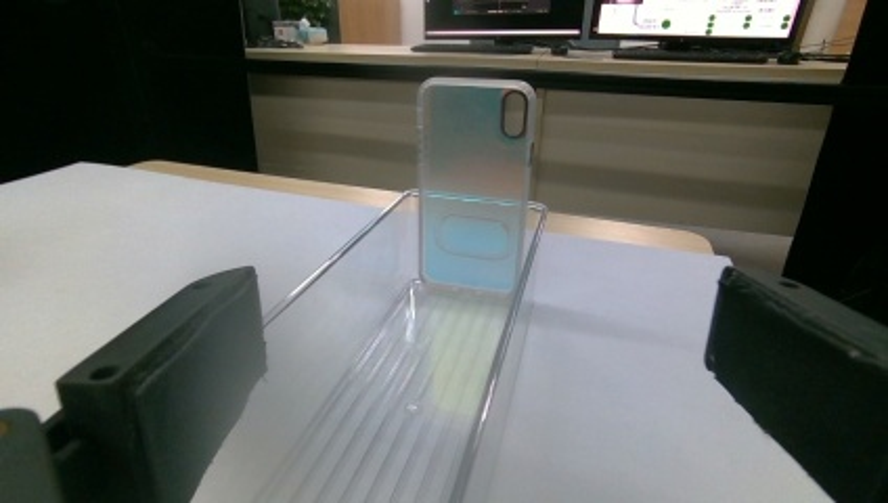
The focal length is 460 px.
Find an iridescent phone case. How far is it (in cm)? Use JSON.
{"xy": [476, 110], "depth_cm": 28.1}
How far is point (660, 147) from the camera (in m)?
1.413
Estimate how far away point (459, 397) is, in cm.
24.8
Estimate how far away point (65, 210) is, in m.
0.474
